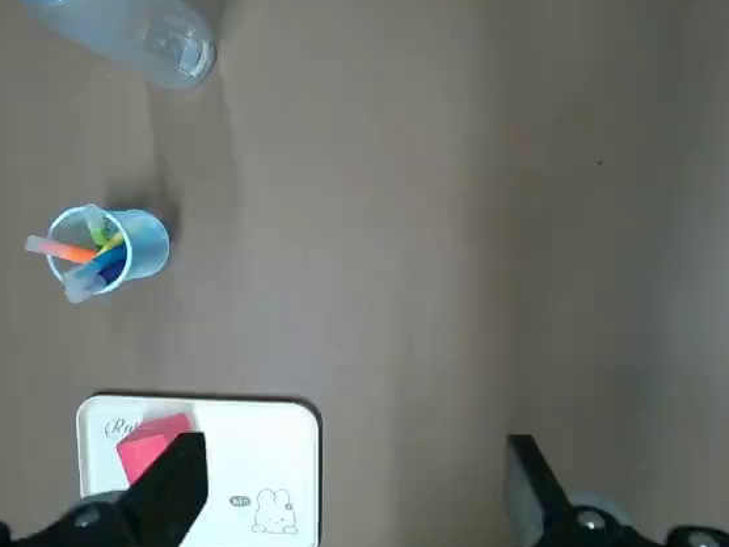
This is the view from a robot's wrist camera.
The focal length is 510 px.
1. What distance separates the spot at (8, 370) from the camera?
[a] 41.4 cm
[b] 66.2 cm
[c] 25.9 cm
[b]
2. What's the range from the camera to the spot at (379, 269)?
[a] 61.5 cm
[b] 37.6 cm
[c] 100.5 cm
[a]
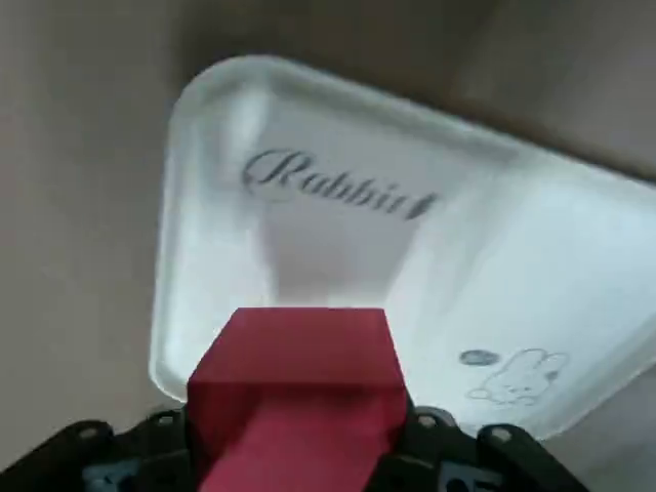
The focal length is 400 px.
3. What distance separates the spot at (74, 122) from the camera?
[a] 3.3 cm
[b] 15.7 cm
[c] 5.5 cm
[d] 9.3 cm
[b]
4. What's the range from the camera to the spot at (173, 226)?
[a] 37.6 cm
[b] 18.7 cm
[b]
